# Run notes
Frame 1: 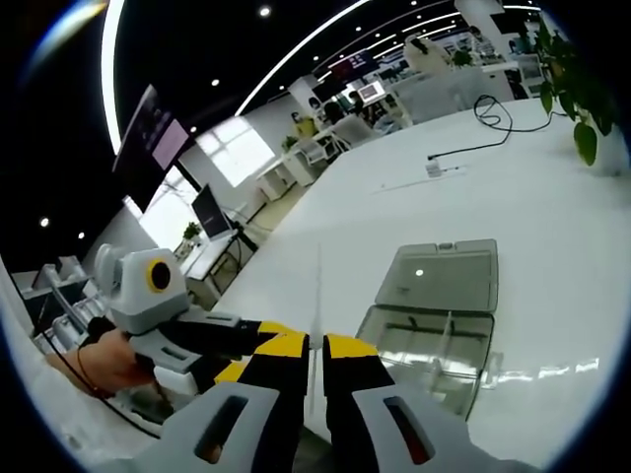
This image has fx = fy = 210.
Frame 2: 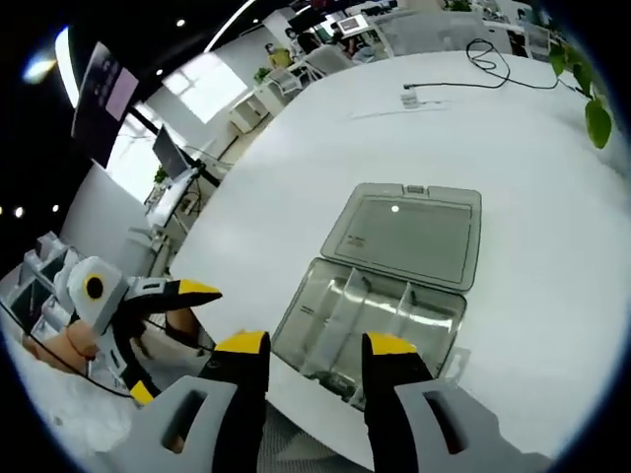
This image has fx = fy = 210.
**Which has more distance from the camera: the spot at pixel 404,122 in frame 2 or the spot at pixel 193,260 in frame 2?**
spot at pixel 193,260 in frame 2

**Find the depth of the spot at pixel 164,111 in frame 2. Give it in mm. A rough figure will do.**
3112

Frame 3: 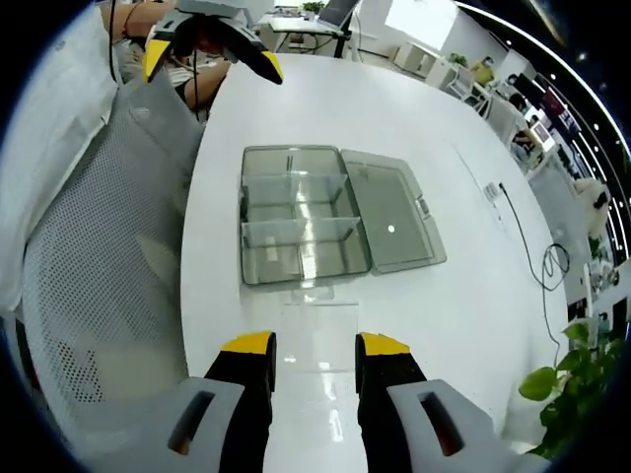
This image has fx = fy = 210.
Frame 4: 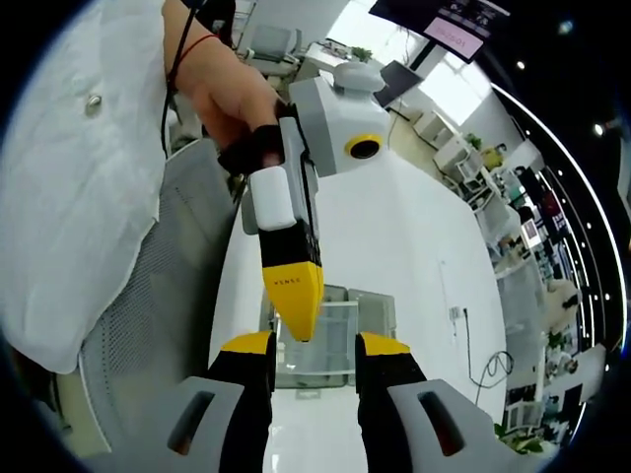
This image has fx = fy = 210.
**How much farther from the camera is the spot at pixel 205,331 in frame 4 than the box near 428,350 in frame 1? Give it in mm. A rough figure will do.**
53

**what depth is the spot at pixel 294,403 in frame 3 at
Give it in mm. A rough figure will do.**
164

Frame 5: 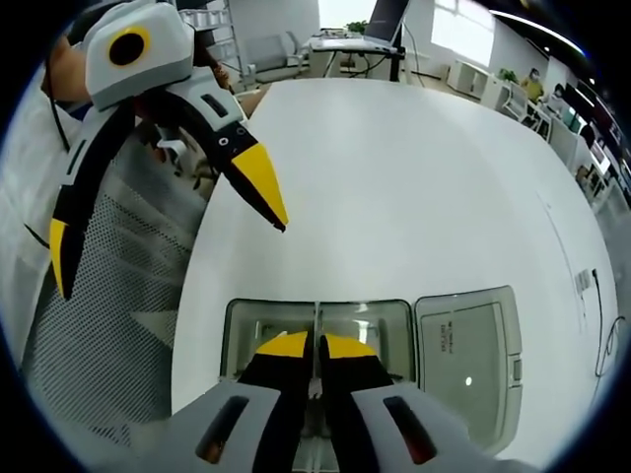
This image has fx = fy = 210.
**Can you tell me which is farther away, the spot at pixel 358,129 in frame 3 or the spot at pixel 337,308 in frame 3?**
spot at pixel 358,129 in frame 3

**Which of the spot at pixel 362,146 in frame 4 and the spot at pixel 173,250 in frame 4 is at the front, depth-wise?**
spot at pixel 362,146 in frame 4

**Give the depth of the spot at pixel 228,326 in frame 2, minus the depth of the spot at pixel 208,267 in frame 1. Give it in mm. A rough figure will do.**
-419

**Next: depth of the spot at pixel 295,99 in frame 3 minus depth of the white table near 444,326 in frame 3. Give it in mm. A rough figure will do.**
143

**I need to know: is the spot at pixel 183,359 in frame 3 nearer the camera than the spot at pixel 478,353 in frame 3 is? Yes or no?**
Yes.

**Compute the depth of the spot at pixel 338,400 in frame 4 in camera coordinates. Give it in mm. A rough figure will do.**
274

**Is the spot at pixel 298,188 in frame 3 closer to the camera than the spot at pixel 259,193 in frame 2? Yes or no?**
Yes.

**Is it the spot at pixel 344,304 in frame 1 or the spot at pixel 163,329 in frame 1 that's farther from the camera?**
spot at pixel 344,304 in frame 1

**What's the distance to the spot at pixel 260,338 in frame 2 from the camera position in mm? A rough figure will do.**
91

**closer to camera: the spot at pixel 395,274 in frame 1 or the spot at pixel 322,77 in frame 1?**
spot at pixel 395,274 in frame 1

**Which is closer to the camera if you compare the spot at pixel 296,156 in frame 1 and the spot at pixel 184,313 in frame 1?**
spot at pixel 184,313 in frame 1

